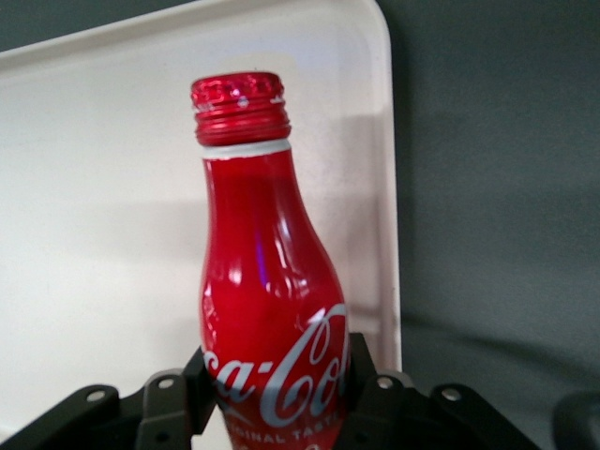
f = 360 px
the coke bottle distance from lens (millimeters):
97
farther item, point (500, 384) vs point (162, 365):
point (162, 365)
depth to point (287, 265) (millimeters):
99
